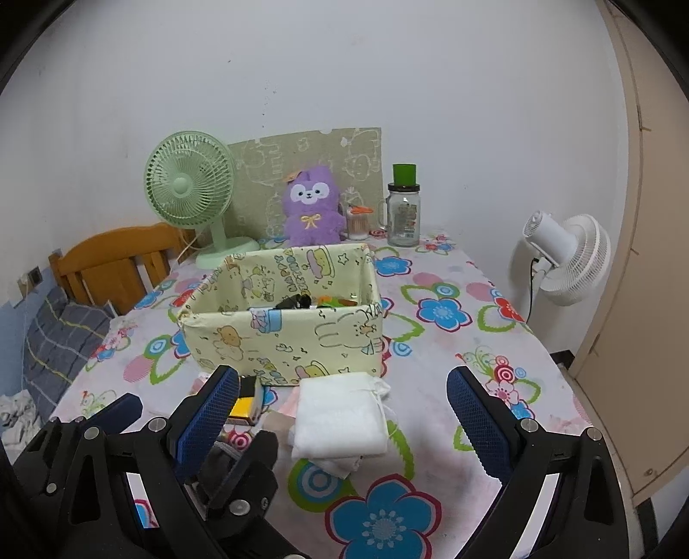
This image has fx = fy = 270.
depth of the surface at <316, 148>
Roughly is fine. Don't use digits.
Twenty-four inches.
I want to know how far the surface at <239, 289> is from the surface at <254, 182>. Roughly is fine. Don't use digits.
Seventeen inches.
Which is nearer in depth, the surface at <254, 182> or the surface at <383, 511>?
The surface at <383, 511>.
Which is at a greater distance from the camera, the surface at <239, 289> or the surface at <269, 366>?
The surface at <239, 289>.
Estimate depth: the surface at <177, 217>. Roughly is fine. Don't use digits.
Eighteen inches.
